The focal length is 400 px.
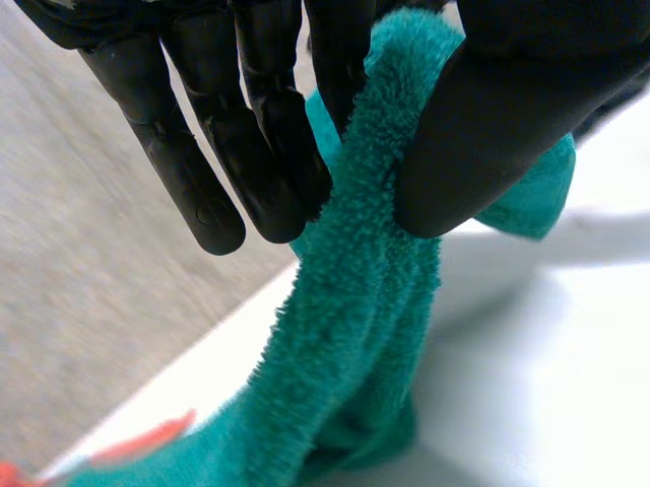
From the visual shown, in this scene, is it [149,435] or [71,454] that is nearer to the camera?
[149,435]

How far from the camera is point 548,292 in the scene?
0.292m

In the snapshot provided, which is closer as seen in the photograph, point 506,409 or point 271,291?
point 506,409

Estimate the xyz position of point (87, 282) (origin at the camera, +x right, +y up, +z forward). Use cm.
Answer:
(-36.3, -5.4, 60.4)

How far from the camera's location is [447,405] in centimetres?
25.4

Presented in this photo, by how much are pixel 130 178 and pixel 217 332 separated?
0.949 ft

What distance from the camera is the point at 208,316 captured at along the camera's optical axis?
692 millimetres

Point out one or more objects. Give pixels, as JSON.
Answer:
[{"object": "towel", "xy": [355, 336]}]

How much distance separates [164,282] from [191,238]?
0.280ft

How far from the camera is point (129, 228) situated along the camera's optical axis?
0.635m

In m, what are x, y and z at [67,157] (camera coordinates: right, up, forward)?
(-0.389, 0.135, 0.596)

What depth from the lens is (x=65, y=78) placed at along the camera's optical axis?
0.597 metres

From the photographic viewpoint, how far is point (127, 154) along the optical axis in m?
0.636

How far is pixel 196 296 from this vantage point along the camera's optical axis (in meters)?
0.683

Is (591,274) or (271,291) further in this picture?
(271,291)

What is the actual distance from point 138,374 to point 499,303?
566 millimetres

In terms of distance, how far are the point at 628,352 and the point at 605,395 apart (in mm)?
31

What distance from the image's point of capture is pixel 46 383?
1.886 feet
